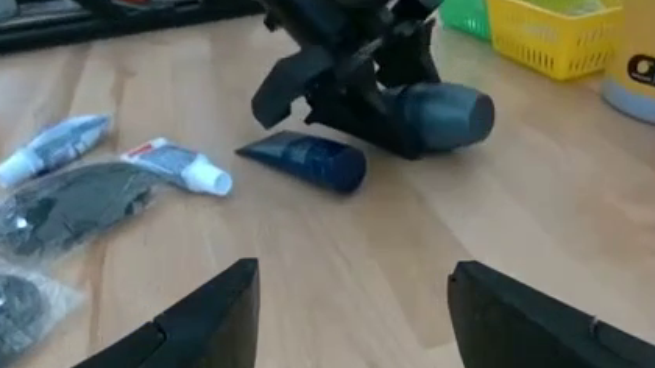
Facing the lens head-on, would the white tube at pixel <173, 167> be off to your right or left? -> right
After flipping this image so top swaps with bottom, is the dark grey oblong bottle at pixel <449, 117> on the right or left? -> right
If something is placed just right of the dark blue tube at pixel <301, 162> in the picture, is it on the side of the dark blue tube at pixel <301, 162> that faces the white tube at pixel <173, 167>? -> no
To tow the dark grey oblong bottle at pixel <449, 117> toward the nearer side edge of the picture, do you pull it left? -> no
